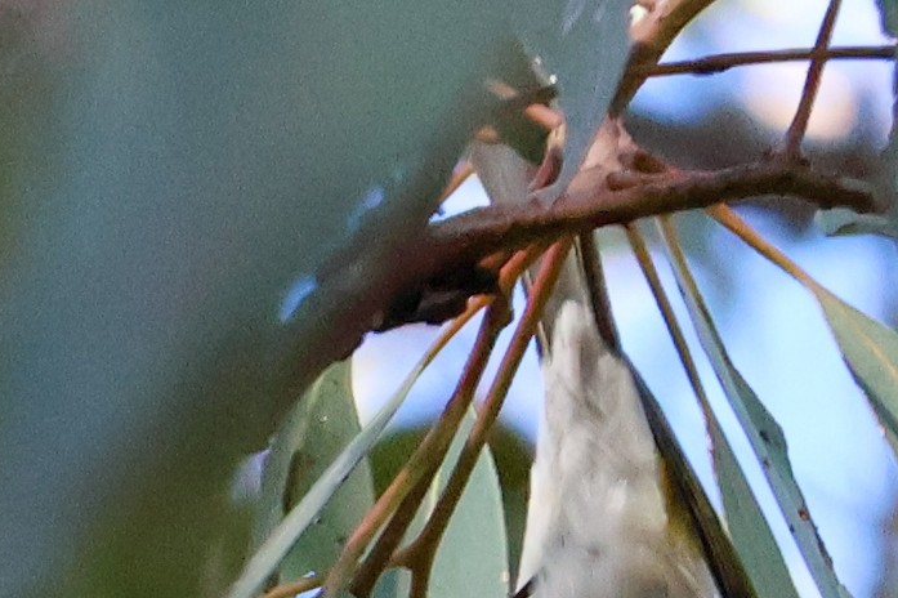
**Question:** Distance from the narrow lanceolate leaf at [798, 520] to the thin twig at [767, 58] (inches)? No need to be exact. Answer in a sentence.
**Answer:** The distance separating the thin twig at [767, 58] and the narrow lanceolate leaf at [798, 520] is roughly 2 inches.

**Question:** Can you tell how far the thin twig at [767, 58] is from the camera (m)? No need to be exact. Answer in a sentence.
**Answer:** The distance between the lens and the thin twig at [767, 58] is 0.39 meters.

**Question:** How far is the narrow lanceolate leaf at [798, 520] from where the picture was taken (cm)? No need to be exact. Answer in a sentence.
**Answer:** The camera is separated from the narrow lanceolate leaf at [798, 520] by 38 centimeters.

